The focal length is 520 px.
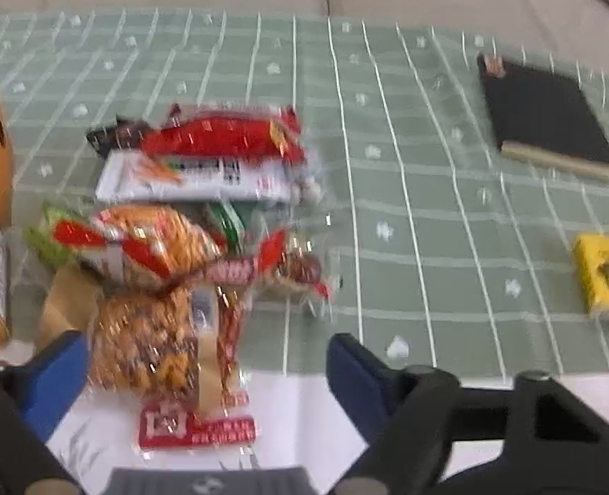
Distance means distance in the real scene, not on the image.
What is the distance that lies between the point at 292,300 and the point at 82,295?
13.2 centimetres

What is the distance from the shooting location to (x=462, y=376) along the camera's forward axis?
0.309m

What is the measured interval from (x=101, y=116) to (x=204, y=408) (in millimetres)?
324

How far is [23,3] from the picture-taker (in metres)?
0.666

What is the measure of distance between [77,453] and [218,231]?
0.566 ft

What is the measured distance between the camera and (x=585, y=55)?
27.15 inches

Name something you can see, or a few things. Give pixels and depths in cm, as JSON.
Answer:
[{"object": "snacks", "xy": [189, 264], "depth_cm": 30.7}]

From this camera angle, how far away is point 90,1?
66.9 cm

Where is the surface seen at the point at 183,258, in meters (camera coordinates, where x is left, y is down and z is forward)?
(0.071, 0.007, 0.305)

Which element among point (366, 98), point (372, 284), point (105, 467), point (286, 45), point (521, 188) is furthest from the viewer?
point (286, 45)

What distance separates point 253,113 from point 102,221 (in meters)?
0.156

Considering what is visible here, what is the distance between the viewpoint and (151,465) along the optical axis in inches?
9.90

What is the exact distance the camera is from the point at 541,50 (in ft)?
2.204

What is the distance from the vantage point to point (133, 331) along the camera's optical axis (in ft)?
0.913

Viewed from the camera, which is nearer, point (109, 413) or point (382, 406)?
point (382, 406)

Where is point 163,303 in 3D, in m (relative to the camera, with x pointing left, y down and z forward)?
(0.079, 0.032, 0.290)

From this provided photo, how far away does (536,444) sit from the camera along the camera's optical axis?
0.069 metres

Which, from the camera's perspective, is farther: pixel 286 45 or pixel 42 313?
pixel 286 45
